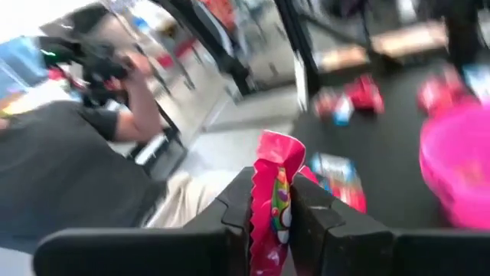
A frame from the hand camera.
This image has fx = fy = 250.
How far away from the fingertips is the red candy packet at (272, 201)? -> ~2.5 cm.
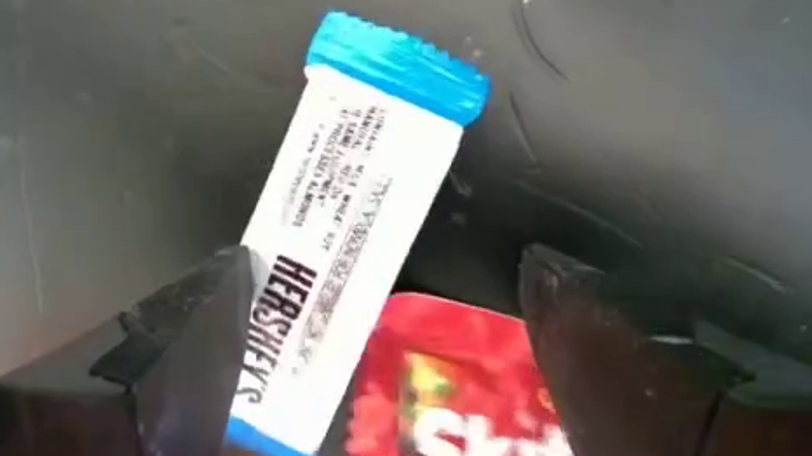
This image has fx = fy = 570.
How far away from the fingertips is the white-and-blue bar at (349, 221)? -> ~1.4 cm.
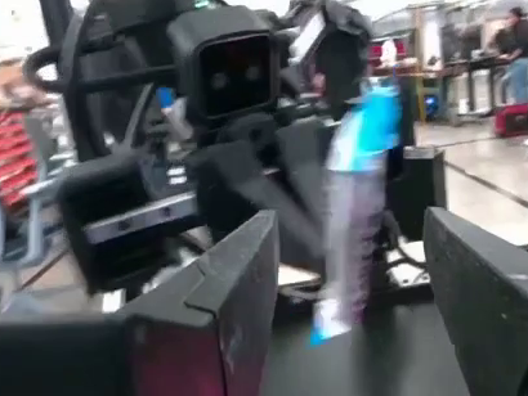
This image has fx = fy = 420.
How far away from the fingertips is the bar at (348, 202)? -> ~0.8 cm.
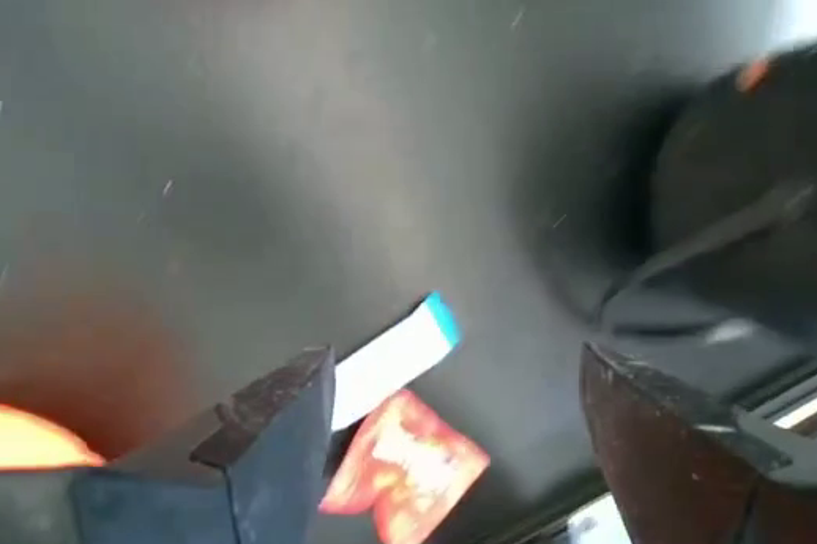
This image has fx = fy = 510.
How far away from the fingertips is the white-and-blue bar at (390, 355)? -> ~17.1 cm.
